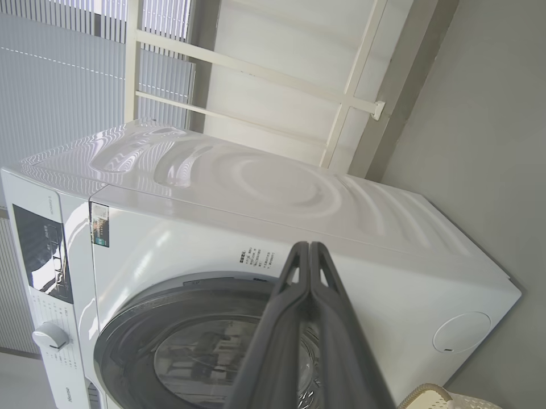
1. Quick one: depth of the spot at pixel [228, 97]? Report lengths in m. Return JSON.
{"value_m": 1.066}
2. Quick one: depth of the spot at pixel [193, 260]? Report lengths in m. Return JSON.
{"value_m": 0.396}
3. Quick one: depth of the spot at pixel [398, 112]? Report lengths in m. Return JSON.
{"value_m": 0.924}
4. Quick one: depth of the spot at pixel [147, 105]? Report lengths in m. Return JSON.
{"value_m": 1.079}
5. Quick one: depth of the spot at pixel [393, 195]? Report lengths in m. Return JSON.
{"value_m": 0.643}
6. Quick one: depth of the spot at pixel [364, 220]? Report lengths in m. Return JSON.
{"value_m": 0.489}
